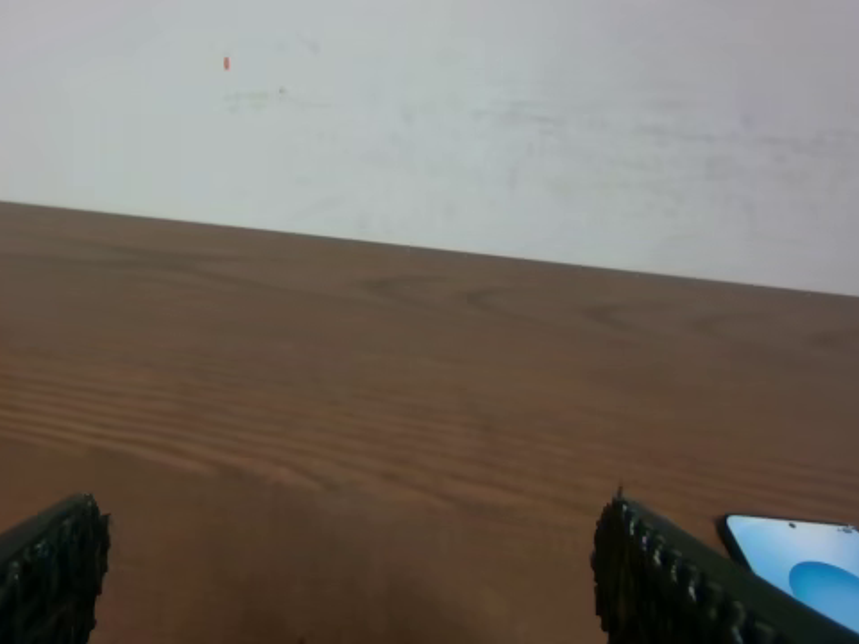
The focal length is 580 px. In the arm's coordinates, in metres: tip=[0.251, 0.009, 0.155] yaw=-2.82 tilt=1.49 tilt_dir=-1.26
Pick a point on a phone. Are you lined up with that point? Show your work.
Phone: at (820, 560)
Going straight down, the gripper lands: below the image
Gap right in the image ≈ 0.250 m
Gap up in the image ≈ 0.127 m
Image right, in the arm's axes = (cos(yaw), sin(yaw)) = (cos(-2.82), sin(-2.82)) = (-0.949, -0.316)
Image up, in the arm's axes = (-sin(yaw), cos(yaw)) = (0.316, -0.949)
Move = gap right × image right + gap up × image up = 0.250 × (-0.949, -0.316) + 0.127 × (0.316, -0.949) = (-0.197, -0.200) m
New position = tip + move = (0.251, 0.009) + (-0.197, -0.200) = (0.054, -0.191) m
Length of the move = √((-0.197)² + (-0.200)²) = 0.281 m
Lined up (within 0.02 m)? 0.281 ≥ 0.02, so no
